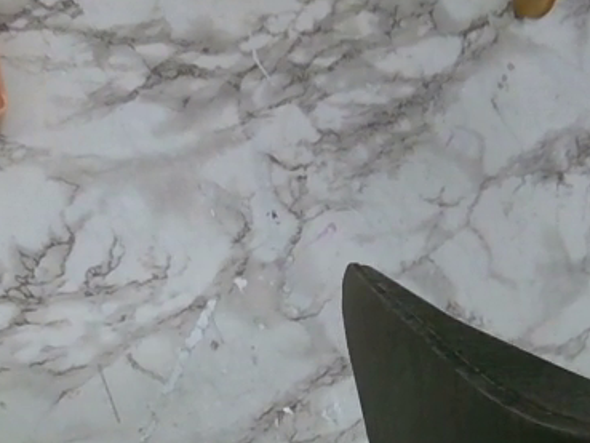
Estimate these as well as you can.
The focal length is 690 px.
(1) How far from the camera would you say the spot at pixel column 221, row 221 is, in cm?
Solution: 40.2
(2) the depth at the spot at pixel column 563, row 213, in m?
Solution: 0.524
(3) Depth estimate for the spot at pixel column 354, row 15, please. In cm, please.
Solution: 46.8
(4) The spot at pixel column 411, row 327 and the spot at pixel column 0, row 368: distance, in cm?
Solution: 28.3
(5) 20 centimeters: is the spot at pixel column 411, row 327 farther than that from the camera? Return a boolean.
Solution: False
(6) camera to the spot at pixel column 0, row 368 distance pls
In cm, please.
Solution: 33.4
